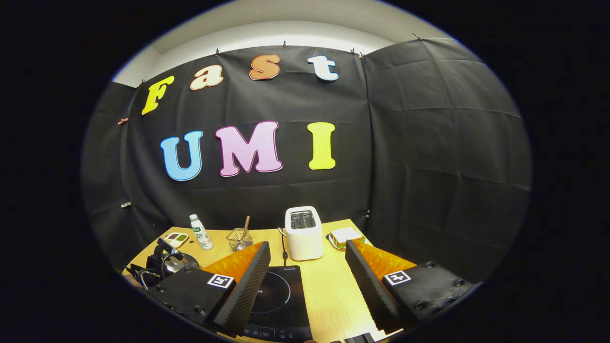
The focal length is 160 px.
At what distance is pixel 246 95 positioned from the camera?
785mm

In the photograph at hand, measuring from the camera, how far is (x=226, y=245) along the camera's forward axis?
1.968 feet

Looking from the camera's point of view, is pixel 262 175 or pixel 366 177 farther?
pixel 366 177

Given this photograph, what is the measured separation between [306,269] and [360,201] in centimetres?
76.5

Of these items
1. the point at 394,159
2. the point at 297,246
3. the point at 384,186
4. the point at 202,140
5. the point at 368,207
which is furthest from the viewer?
the point at 368,207

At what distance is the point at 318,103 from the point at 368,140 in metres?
0.48

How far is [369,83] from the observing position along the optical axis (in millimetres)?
977

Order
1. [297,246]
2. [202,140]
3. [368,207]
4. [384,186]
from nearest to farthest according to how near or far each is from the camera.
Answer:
[297,246], [202,140], [384,186], [368,207]

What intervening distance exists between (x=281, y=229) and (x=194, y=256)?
19.79 inches

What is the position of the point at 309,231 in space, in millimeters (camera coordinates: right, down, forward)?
(11, 217, 485)

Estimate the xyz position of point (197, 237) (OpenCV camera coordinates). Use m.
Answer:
(-0.512, 0.335, 0.524)

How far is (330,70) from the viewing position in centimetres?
90.5

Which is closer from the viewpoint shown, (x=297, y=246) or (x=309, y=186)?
(x=297, y=246)

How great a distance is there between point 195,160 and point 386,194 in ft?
4.31

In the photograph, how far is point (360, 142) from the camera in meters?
1.04

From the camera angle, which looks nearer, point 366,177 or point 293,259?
point 293,259

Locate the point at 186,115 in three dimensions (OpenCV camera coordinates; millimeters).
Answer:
(-775, -439, 683)

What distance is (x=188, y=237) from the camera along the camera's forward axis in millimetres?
613

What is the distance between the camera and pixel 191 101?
674 mm

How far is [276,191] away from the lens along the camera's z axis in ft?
3.02

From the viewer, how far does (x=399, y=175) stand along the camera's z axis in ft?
2.91

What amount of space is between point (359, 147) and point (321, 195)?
1.549ft

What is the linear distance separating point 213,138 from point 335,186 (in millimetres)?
863
